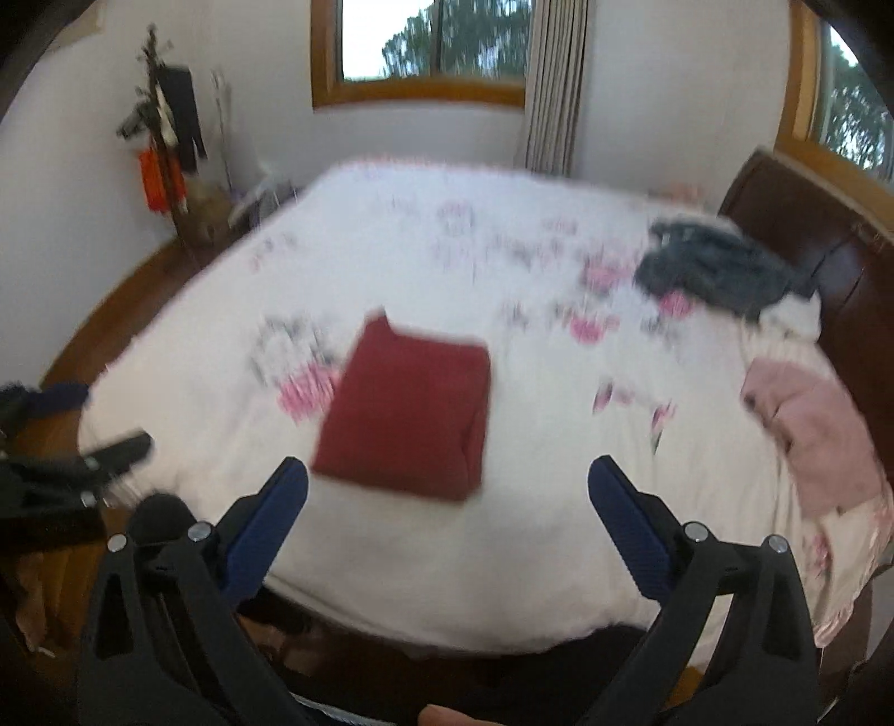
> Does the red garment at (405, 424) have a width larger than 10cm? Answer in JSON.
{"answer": true}
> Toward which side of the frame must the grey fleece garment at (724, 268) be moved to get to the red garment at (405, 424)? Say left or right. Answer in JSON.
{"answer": "left"}
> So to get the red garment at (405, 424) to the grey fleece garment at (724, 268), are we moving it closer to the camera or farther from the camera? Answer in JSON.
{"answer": "farther"}
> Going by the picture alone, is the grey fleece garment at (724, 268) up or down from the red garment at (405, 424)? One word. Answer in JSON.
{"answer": "up"}
